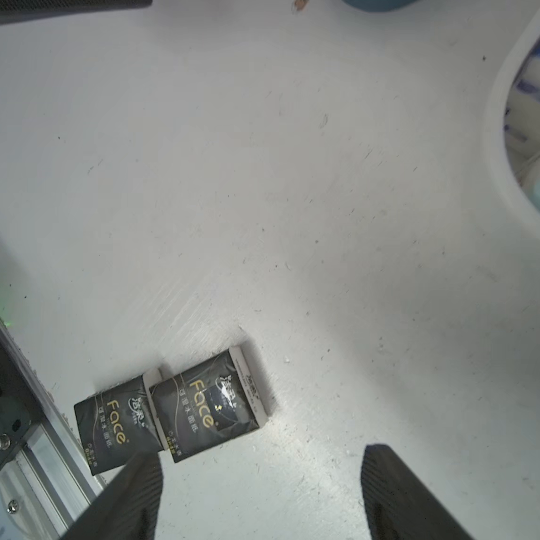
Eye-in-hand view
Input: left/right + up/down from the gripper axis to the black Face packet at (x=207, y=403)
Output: 2.1 cm to the left, 5.5 cm down
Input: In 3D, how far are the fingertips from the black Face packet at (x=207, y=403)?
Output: ~9.1 cm
